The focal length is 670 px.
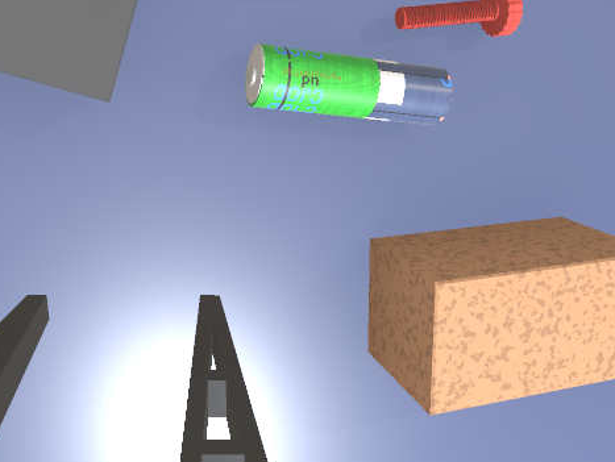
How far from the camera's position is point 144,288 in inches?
9.42

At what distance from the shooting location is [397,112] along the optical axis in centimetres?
23.4

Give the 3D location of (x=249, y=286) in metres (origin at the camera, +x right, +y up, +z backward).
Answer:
(-0.022, -0.021, -0.253)

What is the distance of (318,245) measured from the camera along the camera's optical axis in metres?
0.26

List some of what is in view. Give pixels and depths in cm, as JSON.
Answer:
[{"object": "battery", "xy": [347, 86], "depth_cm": 22.2}, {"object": "bolt", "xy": [487, 11], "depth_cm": 24.2}]

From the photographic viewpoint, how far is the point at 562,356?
0.25 meters

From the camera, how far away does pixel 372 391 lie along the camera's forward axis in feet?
0.94

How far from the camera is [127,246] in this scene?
0.23 metres

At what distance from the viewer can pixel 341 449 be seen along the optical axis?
28.9cm

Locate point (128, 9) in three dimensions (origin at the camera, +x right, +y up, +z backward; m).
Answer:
(-0.051, 0.063, -0.186)

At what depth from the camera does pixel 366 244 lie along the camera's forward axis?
0.873 ft
